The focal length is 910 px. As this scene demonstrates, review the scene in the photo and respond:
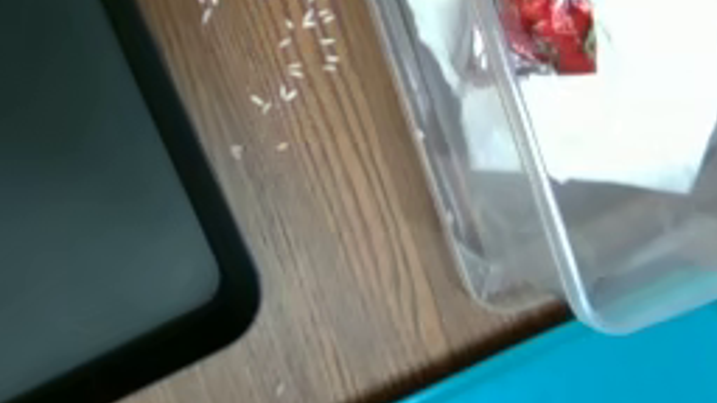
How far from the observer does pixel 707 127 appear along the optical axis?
460 millimetres

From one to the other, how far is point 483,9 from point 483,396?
21.3 centimetres

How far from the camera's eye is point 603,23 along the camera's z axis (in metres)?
0.432

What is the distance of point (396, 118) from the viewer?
438 millimetres

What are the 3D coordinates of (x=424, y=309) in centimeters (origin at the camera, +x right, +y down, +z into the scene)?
(3.1, 5.3, 45.3)

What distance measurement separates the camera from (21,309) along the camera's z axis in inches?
15.21

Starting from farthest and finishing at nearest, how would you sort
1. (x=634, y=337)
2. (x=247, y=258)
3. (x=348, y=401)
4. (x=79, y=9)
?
1. (x=634, y=337)
2. (x=348, y=401)
3. (x=247, y=258)
4. (x=79, y=9)

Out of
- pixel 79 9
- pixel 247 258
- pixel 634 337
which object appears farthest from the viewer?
pixel 634 337

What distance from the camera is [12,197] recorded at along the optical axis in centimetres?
38.0

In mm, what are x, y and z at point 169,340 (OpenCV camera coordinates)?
(-87, 63, 409)

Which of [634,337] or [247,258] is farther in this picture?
[634,337]

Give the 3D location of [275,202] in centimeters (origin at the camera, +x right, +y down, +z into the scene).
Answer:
(-4.0, 0.1, 42.2)

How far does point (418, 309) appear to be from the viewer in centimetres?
45.2

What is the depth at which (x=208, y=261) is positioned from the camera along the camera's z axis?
16.24 inches

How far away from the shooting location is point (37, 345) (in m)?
0.390

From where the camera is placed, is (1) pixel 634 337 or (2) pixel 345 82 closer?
(2) pixel 345 82

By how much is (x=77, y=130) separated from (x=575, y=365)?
0.276 metres

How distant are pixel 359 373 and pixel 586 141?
0.154 meters

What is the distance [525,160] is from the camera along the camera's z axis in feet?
1.156

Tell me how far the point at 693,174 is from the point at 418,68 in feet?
0.473

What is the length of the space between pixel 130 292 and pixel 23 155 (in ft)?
0.253

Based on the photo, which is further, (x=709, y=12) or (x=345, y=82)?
(x=709, y=12)

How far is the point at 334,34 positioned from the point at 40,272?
17.2 cm
